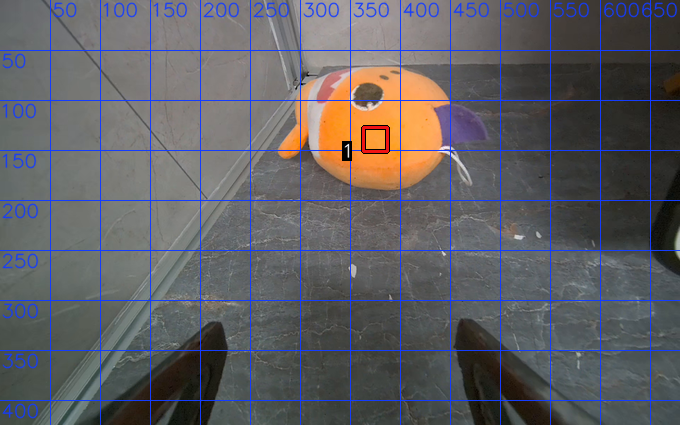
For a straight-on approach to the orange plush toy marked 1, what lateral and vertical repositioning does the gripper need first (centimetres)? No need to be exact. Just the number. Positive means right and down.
(2, -5)
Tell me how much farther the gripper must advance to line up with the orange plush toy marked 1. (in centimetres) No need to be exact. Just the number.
10
